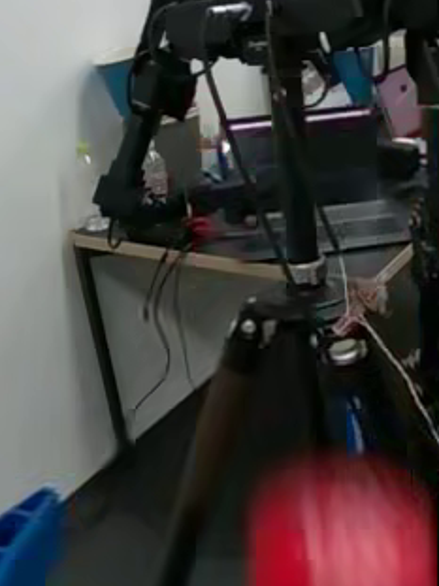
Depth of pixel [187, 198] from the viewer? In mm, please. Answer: 989 mm
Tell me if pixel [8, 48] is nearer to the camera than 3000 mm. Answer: yes
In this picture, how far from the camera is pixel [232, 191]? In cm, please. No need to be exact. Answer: 102 cm
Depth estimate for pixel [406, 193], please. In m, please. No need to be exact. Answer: 1.73 m
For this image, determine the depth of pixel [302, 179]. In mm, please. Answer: 668 mm
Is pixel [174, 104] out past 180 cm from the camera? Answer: no
